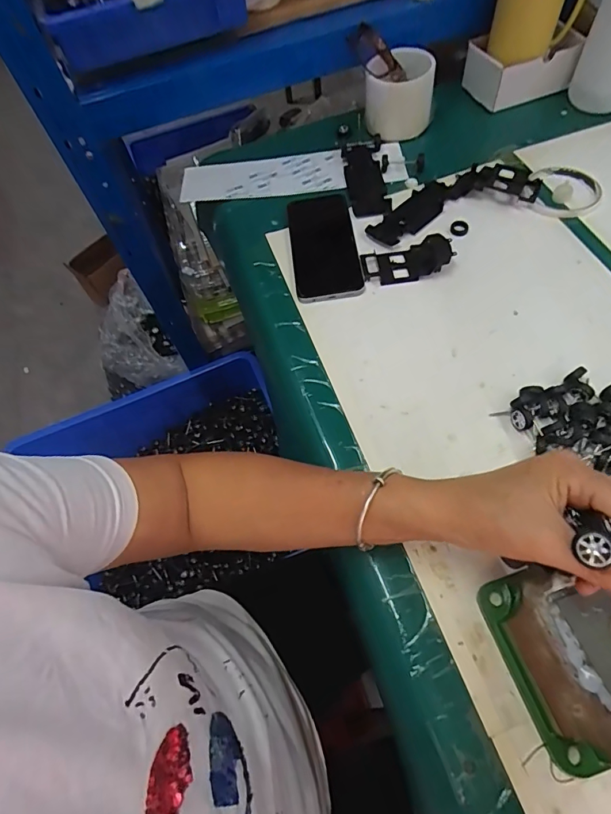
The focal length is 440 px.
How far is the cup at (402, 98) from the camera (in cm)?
59.0
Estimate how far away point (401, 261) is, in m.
0.480
